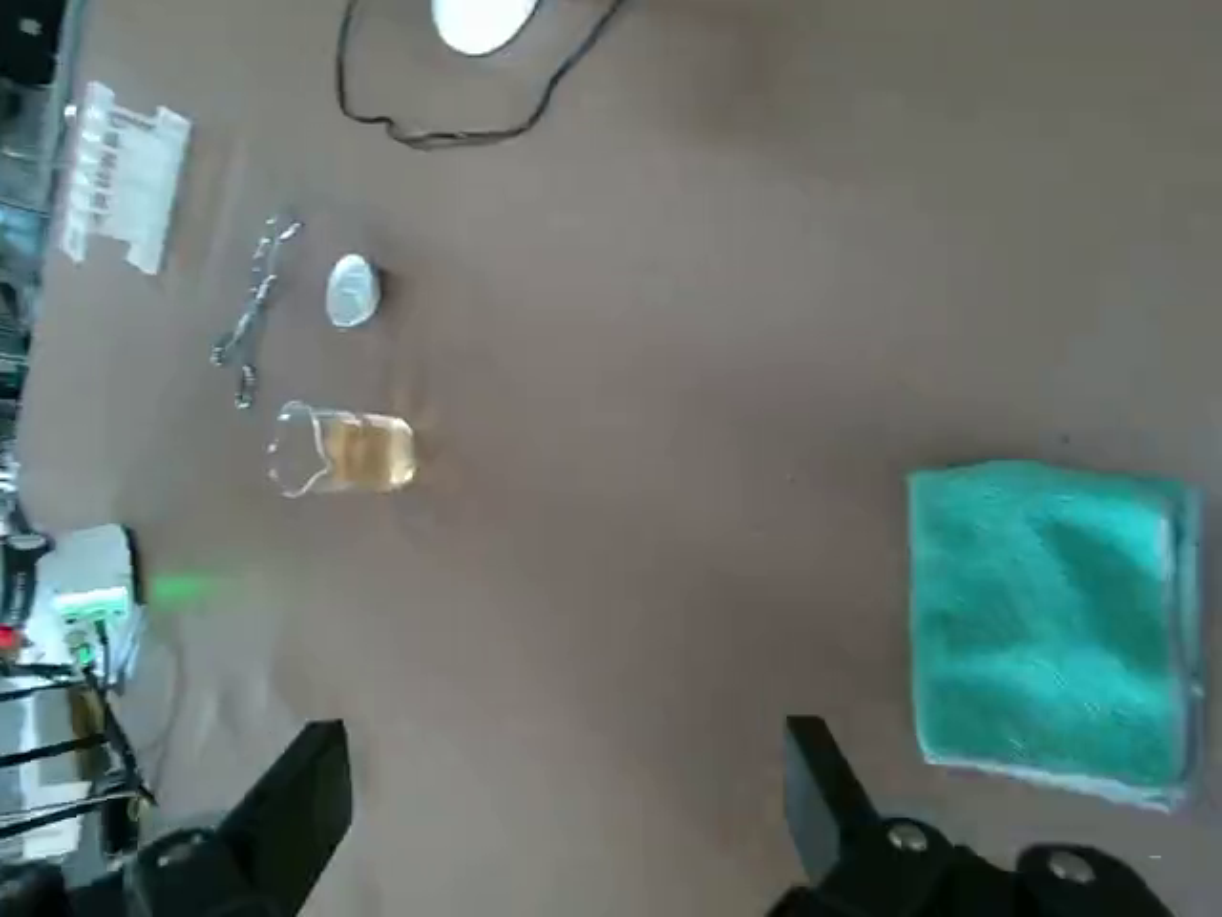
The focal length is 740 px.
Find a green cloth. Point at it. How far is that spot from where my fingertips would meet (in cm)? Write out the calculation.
Where the fingertips would meet: at (573, 721), depth ~ 15.6 cm
Green cloth: at (1054, 597), depth ~ 33.2 cm
Forward = object depth - fingertip depth = 33.2 - 15.6 = 17.6 cm
Right of the fingertips ~ 20.8 cm
Down from the fingertips ~ 0.7 cm
Total distance = sqrt(forward**2 + right**2 + down**2) = sqrt(17.6**2 + 20.8**2 + 0.7**2) = 27.3 cm
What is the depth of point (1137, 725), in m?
0.317
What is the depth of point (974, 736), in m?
0.357
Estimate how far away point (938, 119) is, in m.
0.387
